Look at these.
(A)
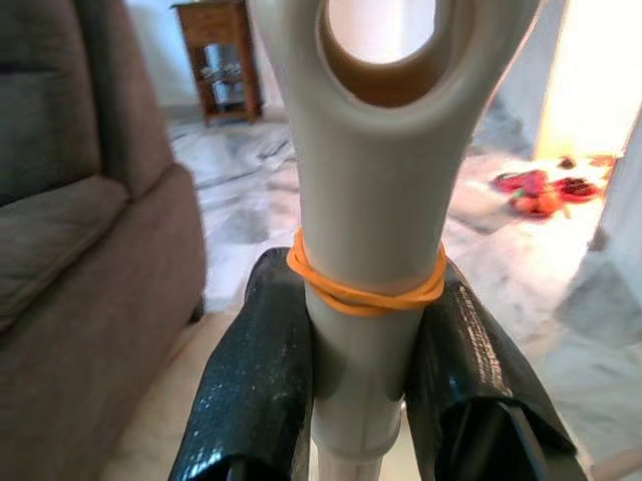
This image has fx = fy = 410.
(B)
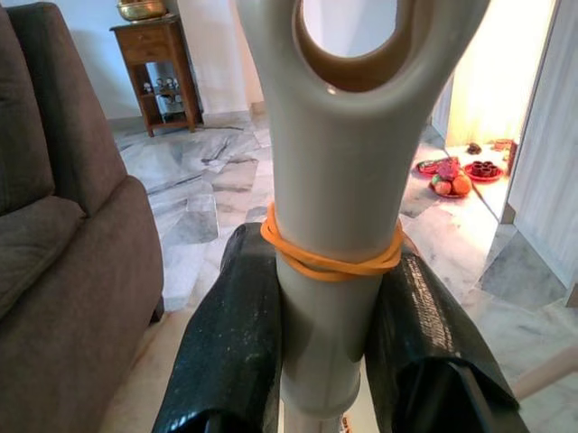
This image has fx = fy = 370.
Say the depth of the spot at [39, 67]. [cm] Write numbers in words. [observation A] Seventy-three centimetres.
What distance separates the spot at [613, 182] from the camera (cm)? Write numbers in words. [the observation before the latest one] One hundred twenty-three centimetres.
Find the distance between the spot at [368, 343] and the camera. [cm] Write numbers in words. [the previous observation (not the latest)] Seven centimetres.
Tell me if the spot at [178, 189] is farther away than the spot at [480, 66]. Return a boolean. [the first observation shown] True
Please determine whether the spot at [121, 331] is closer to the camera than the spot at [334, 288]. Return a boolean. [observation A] False
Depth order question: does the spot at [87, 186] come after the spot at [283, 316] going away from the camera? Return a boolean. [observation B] True
